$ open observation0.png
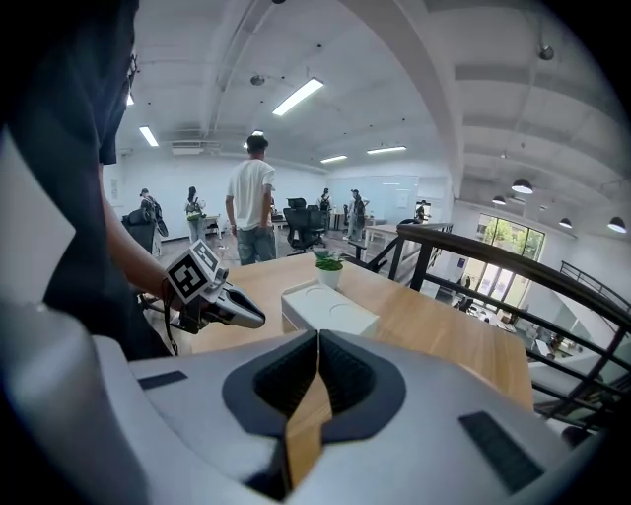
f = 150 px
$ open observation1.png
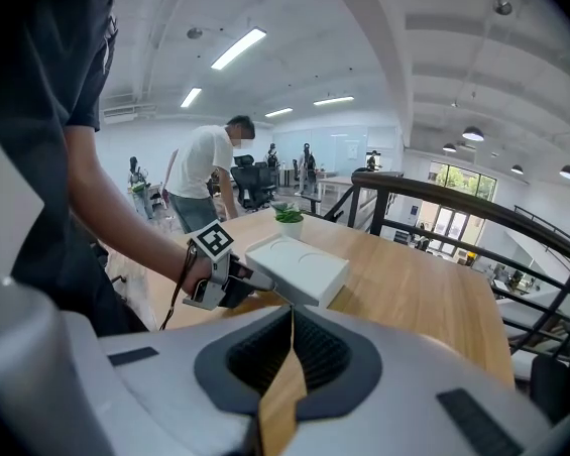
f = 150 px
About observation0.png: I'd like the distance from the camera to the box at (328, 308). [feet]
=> 1.3 ft.
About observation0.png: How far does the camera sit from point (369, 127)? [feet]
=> 12.0 ft.
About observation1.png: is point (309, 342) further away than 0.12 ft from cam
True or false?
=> True.
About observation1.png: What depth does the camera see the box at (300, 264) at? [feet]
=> 1.2 ft.
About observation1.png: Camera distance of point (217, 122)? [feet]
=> 14.8 ft.
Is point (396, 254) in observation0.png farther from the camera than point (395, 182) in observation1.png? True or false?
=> True.
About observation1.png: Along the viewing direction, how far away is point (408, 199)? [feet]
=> 11.7 ft.
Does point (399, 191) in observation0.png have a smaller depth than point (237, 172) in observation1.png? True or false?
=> False.
